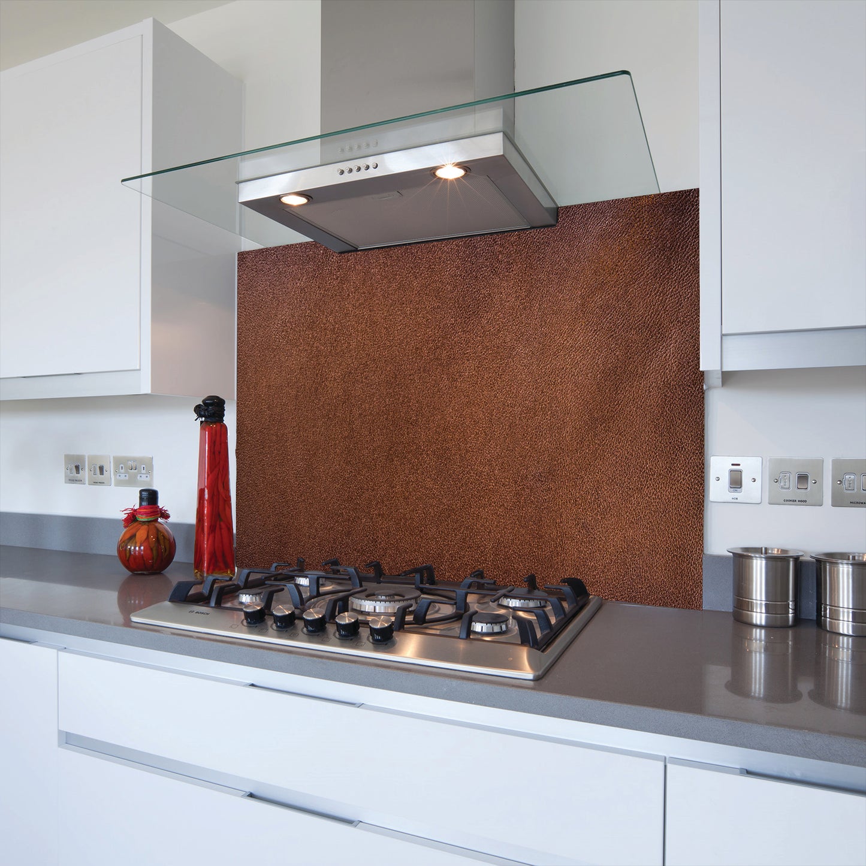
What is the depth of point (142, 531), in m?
1.830
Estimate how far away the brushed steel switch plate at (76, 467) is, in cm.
227.7
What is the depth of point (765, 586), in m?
1.294
